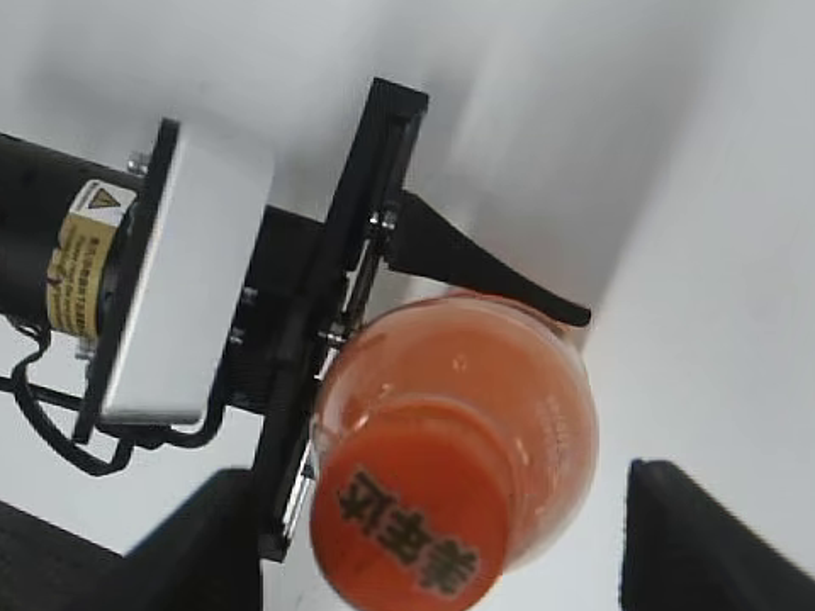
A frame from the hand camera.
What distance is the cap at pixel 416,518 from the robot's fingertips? approx. 0.2 in
